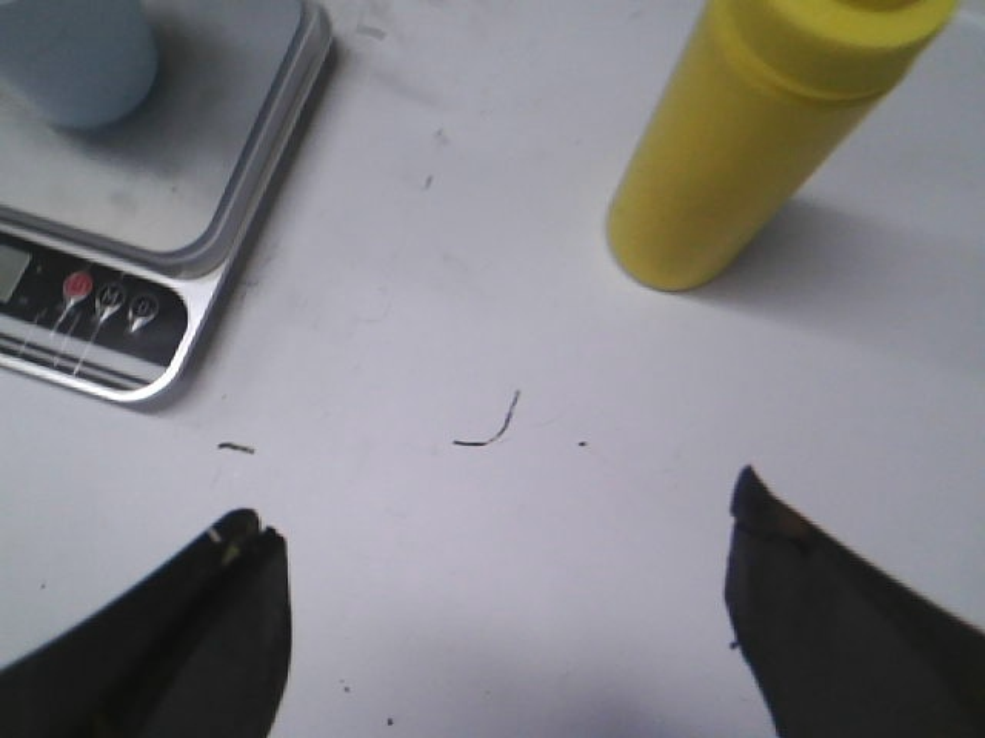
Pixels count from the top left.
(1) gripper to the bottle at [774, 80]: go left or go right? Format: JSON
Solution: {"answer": "right"}
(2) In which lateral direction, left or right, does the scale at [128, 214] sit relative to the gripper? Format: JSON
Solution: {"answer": "left"}
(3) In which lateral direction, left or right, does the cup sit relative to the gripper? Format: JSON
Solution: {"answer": "left"}
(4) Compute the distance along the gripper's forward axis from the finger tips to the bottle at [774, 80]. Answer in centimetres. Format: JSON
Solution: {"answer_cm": 12.0}
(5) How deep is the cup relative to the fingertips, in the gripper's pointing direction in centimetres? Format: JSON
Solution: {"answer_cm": 19.1}
